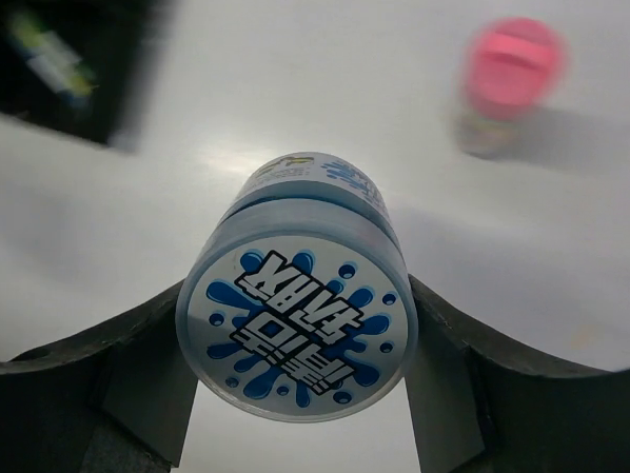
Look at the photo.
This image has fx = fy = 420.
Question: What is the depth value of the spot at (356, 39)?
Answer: ~32.0 centimeters

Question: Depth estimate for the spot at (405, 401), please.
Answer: ~32.2 centimeters

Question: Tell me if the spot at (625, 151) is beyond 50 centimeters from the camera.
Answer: No

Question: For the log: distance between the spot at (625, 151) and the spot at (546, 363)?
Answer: ~28.4 centimeters

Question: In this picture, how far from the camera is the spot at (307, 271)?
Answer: ~10.0 centimeters

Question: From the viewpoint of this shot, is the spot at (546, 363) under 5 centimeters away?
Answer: No

